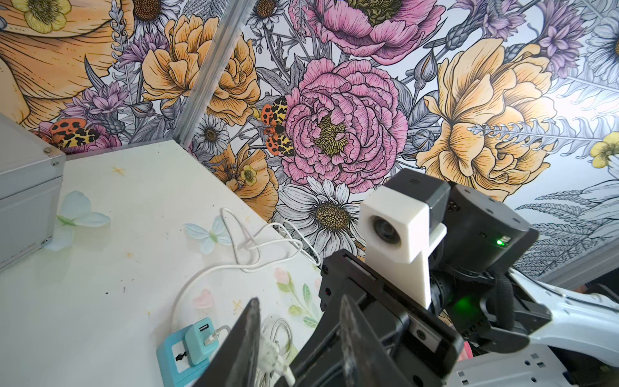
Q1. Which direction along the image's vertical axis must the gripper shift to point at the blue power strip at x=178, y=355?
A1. In the camera picture, the vertical way to aim at the blue power strip at x=178, y=355 is down.

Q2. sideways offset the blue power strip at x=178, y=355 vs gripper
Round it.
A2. The lateral move that lines the hand up with the blue power strip at x=178, y=355 is 17 centimetres to the left.

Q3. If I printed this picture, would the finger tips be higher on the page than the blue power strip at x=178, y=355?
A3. Yes.

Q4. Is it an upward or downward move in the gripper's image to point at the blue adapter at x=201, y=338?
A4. In the gripper's camera frame, the direction toward the blue adapter at x=201, y=338 is down.

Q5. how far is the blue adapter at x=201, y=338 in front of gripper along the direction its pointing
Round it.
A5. Counting only the direction the gripper points, the blue adapter at x=201, y=338 is ahead of the jaw tips by 11 centimetres.

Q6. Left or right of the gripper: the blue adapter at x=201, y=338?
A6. Aligning the TCP with the blue adapter at x=201, y=338 requires a shift to the left.

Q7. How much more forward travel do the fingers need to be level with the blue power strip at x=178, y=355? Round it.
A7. In the pointing direction, the distance still to close between the jaws and the blue power strip at x=178, y=355 is 11 centimetres.

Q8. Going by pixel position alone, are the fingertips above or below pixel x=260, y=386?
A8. In the image, the fingertips are above pixel x=260, y=386.

